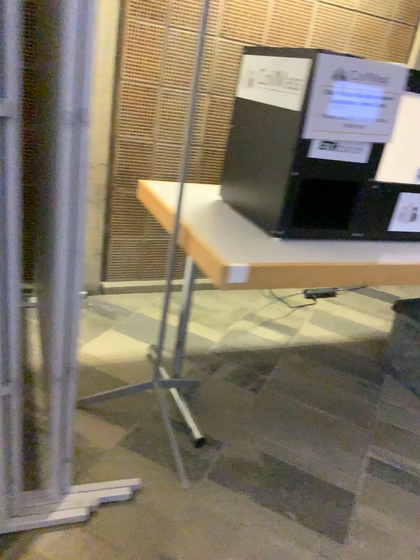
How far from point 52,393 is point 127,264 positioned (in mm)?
1365

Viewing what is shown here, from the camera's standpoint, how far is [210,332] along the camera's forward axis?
230cm

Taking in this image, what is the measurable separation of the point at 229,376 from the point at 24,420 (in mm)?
837

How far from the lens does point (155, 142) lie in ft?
7.59

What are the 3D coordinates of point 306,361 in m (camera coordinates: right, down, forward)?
(0.46, 0.41, 2.21)

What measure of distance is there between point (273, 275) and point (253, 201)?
320 mm

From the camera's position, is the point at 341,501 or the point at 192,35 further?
the point at 192,35

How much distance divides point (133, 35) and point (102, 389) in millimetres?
1490

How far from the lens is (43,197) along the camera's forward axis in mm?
1792

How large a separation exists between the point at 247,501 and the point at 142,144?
1653 millimetres

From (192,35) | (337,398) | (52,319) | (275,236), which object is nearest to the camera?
(52,319)

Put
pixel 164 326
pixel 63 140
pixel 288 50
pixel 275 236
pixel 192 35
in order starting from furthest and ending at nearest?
pixel 192 35
pixel 164 326
pixel 275 236
pixel 288 50
pixel 63 140

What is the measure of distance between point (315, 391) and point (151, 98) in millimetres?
1537

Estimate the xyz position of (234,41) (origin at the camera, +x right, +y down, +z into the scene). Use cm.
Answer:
(12, -112, 224)

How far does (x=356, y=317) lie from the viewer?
2723mm

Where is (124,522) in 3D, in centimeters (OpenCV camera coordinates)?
(-23, 68, 128)

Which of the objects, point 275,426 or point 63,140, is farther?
point 275,426

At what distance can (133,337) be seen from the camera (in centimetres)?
213

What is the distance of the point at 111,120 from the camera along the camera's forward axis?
2.18 meters

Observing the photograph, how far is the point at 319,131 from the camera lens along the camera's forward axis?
50.8 inches

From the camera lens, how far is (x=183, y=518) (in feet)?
4.34

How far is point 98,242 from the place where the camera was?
7.79 feet

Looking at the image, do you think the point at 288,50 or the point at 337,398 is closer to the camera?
the point at 288,50
